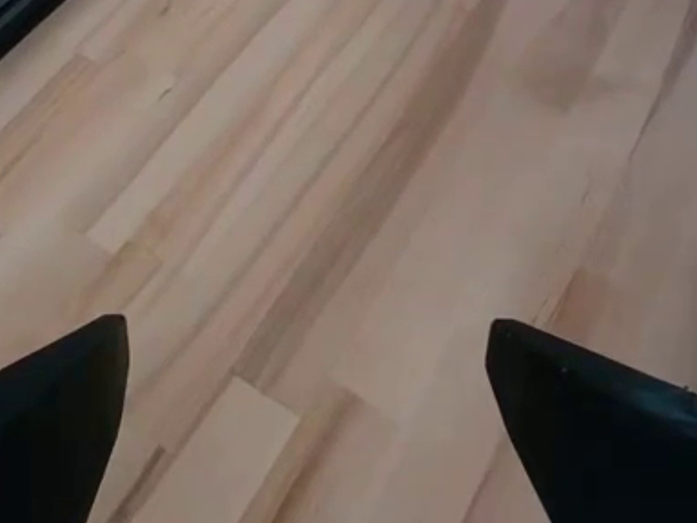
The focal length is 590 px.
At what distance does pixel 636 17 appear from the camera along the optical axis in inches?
18.45

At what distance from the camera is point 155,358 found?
1.015ft

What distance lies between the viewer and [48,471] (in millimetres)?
70

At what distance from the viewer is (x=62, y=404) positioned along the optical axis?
7.3 cm

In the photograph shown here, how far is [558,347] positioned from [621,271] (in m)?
0.308

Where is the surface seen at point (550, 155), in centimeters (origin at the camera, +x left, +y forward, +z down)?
(-13.0, 40.3, -7.0)

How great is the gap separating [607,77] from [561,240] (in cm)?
14.2

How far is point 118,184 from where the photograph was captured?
345 mm

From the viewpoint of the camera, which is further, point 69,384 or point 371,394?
point 371,394

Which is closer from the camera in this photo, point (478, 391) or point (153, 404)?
point (153, 404)

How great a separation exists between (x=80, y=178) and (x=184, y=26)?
5.45 inches

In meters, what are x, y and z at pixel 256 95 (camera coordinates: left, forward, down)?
(0.062, 0.386, -0.111)

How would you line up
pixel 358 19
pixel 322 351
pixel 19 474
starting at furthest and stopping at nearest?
pixel 358 19
pixel 322 351
pixel 19 474

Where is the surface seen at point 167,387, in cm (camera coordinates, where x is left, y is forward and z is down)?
(9.6, 30.5, 6.7)

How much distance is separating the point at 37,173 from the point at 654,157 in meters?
0.399

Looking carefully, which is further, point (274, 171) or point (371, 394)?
point (274, 171)

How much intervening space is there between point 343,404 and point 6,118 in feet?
0.905

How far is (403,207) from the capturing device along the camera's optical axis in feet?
1.213

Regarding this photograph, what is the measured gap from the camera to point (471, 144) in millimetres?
397

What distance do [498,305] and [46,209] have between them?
273 millimetres

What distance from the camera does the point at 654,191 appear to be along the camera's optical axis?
0.404 metres

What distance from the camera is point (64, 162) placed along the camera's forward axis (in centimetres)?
34.5

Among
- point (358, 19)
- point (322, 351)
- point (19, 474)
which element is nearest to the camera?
point (19, 474)
